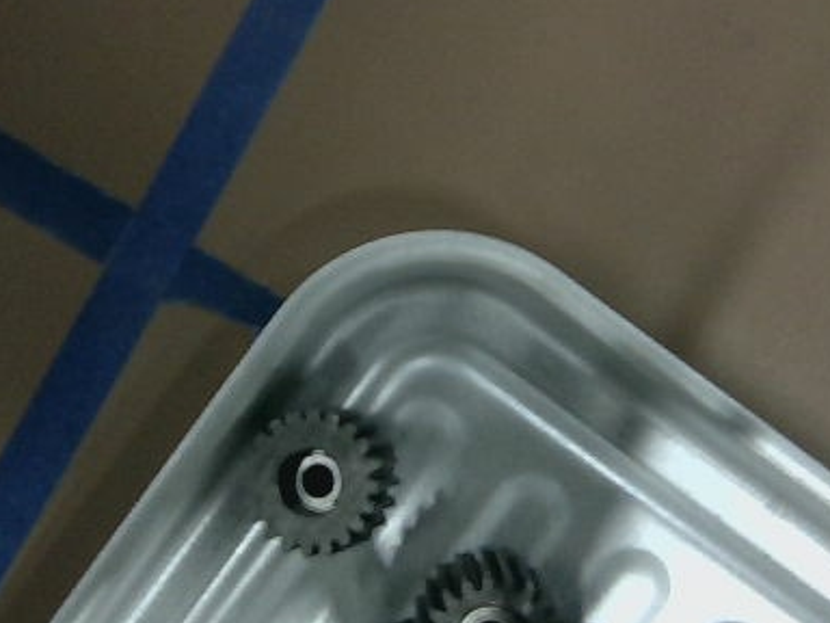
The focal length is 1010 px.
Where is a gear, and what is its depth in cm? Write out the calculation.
Position in the image: (325, 470)
Edge pixels: (323, 412), (323, 552)
Apparent span = 552 - 412 = 140 px
Real span: about 2.0 cm
Depth = focal length * real span / apparent span = 1010 * 2.0 / 140 = 14.4 cm
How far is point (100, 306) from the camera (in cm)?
15.6
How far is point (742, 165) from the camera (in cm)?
15.6
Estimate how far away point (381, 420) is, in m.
0.157
